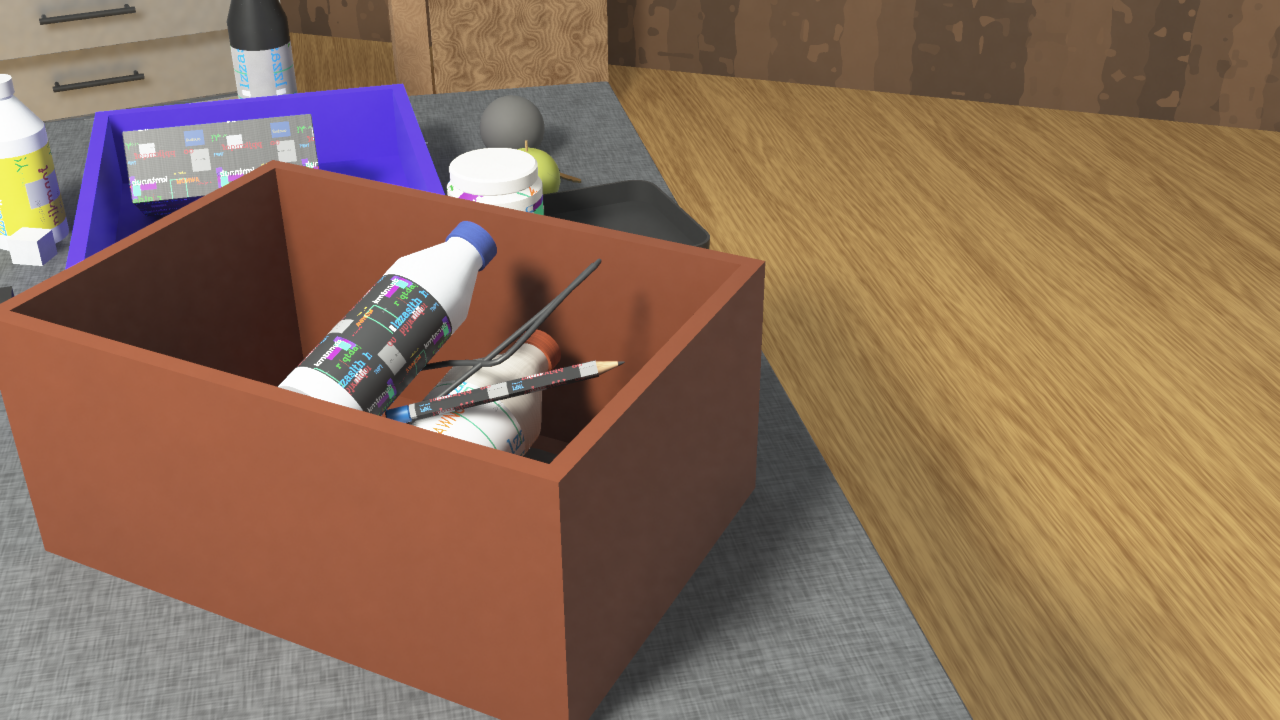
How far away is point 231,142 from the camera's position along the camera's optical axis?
1244mm

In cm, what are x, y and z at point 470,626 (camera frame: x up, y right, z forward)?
(-14.0, -8.9, 72.6)

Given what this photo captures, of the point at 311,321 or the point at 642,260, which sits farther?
the point at 311,321

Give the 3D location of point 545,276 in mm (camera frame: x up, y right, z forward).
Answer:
(55, -63, 918)

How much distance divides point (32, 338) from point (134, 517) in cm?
12.0

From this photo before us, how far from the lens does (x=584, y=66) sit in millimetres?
3629

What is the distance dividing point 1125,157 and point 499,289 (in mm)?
2895

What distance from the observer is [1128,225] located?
10.266 ft

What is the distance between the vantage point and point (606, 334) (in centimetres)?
91.7

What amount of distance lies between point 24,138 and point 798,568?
800 millimetres

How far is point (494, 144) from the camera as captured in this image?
4.614ft

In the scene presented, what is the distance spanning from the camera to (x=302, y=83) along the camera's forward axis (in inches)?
157.42

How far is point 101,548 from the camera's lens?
850mm

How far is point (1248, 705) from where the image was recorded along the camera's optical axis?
1830 millimetres

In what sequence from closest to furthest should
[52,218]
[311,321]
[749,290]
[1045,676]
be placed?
[749,290] < [311,321] < [52,218] < [1045,676]

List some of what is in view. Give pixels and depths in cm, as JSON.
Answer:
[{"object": "bottle", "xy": [396, 325], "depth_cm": 79.5}, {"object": "block", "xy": [32, 246], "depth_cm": 122.4}]

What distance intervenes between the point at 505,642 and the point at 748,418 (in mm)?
245

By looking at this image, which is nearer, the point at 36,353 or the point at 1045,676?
the point at 36,353
